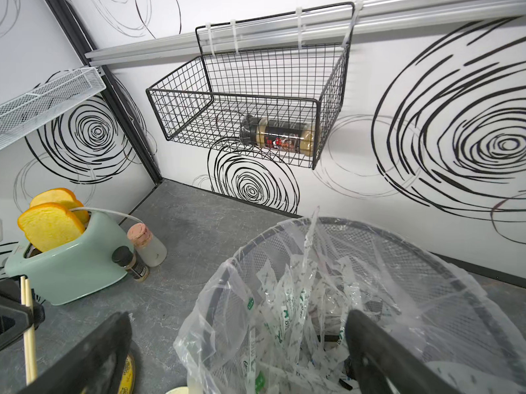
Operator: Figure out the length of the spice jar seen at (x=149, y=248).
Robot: That's around 12.0 cm.
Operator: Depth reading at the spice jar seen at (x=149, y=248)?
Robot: Maybe 56.1 cm.
